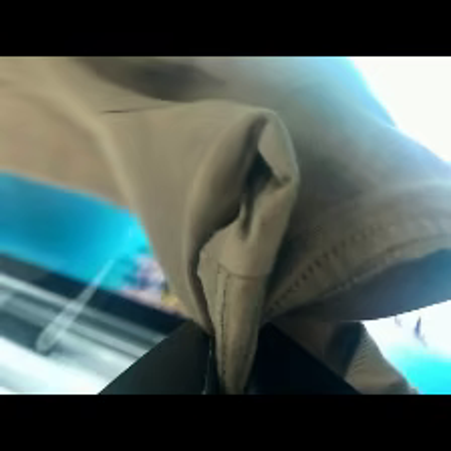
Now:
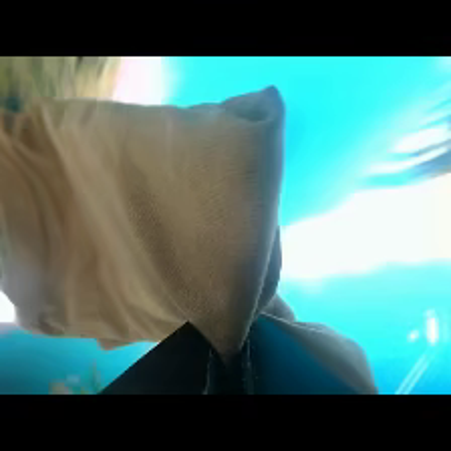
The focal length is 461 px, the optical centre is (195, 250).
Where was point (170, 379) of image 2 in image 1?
on the gripper
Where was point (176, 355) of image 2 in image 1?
on the gripper
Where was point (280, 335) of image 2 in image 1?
on the gripper
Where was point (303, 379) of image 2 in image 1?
on the gripper
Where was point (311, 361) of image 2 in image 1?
on the gripper
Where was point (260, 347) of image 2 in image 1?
on the gripper
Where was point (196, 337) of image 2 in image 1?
on the gripper
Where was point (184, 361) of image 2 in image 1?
on the gripper
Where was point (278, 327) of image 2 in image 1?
on the gripper
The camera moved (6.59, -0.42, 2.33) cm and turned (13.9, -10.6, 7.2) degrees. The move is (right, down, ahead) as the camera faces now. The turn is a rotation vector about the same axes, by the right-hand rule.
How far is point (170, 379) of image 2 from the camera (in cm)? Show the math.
Match in image 1: it moves with the camera, so can't triangulate
Depth by eye: about 10.3 cm
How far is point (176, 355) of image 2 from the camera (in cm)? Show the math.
Match in image 1: it moves with the camera, so can't triangulate
Depth by eye: about 11.7 cm
